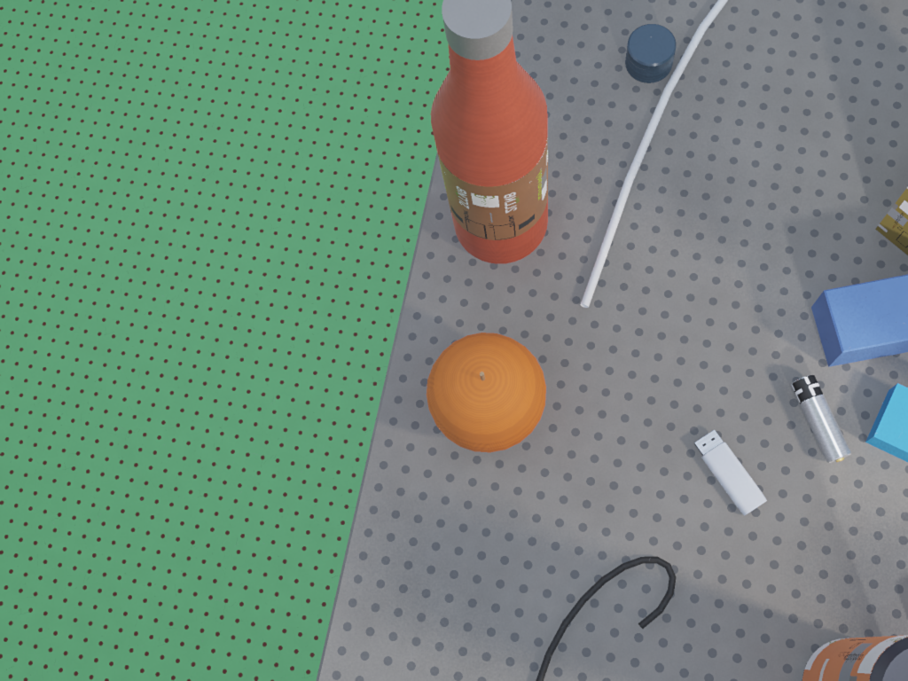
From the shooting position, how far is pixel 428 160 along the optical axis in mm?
1429

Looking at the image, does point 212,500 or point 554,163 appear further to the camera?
point 212,500

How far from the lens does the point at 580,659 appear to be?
23.31 inches

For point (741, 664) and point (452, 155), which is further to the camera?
point (741, 664)

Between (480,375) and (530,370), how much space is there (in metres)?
0.035

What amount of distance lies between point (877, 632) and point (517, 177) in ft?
1.049

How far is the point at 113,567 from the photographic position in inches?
51.50

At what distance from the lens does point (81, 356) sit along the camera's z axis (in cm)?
139.2

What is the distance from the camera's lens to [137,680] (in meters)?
1.267

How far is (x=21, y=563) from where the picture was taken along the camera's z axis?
1.320m

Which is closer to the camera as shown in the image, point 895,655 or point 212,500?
point 895,655

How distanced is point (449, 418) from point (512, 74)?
0.194 metres

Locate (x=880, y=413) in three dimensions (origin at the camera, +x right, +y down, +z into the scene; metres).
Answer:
(0.247, 0.042, 0.611)

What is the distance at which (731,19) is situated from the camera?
27.49 inches

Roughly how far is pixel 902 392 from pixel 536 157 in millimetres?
253

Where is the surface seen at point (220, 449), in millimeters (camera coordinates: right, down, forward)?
(-297, 138, 1340)

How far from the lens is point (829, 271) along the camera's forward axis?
0.643 metres
